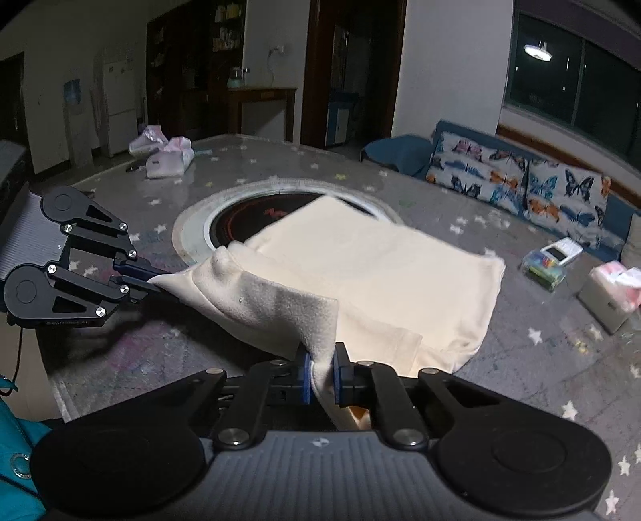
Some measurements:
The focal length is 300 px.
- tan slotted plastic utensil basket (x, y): Can't see any tan slotted plastic utensil basket.
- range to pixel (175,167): 51.8 cm.
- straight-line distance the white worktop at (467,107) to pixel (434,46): White worktop not visible.
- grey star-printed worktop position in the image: (541,361)
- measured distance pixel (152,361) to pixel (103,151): 458.4 cm.
